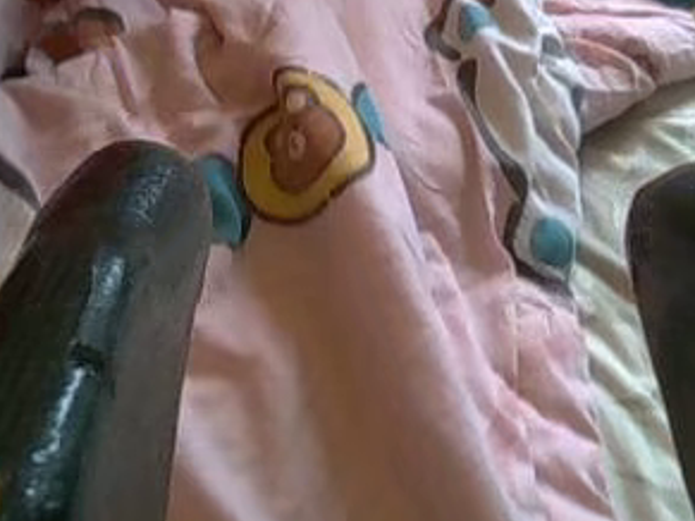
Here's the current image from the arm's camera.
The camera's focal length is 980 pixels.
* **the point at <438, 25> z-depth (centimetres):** 52
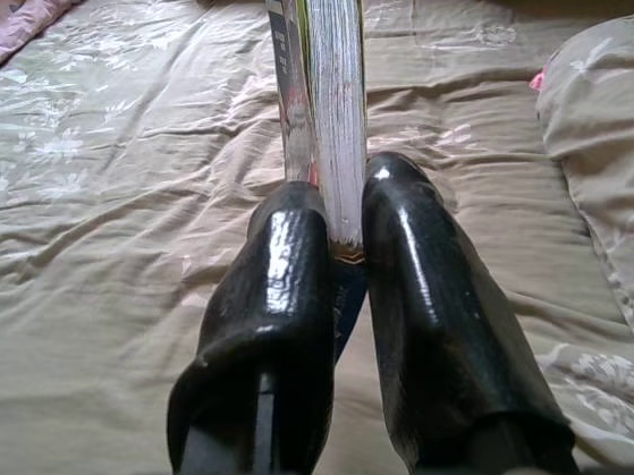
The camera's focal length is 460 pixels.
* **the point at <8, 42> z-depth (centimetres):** 88
